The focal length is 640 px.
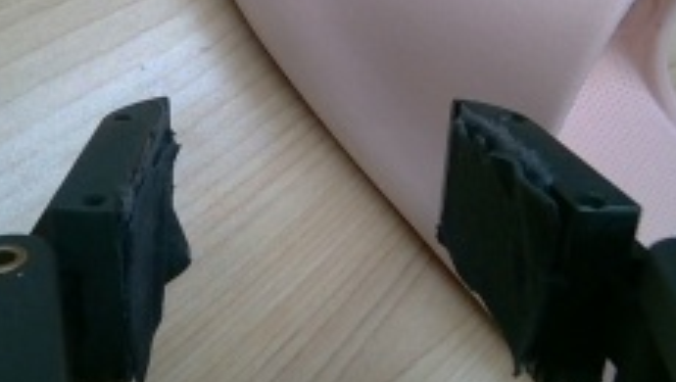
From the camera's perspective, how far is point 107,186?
0.077 m

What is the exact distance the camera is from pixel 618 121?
20.7 centimetres

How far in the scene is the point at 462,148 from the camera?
103 millimetres

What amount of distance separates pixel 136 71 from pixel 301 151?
0.050 m

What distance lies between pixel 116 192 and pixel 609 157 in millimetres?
174

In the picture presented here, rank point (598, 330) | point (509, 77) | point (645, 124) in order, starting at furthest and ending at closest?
point (645, 124) → point (509, 77) → point (598, 330)

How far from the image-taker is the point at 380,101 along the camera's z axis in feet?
0.542

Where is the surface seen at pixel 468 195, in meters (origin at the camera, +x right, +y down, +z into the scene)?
(0.020, 0.000, 0.102)

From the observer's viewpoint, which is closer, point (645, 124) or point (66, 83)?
point (66, 83)

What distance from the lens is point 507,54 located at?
0.485 feet

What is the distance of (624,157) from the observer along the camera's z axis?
0.690 ft

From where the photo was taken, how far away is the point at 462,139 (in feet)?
0.337

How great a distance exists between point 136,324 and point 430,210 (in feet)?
0.351

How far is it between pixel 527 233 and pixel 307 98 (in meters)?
0.101

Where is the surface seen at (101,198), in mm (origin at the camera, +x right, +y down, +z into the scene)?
(-29, 1, 76)

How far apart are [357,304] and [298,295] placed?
0.67 inches

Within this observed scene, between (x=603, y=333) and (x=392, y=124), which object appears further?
(x=392, y=124)

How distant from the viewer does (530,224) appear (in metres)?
0.087

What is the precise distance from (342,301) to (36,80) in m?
0.098

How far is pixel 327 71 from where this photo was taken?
0.169 m

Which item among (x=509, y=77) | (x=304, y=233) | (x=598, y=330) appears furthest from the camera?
(x=304, y=233)

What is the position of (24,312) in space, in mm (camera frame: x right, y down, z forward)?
(-31, 12, 61)
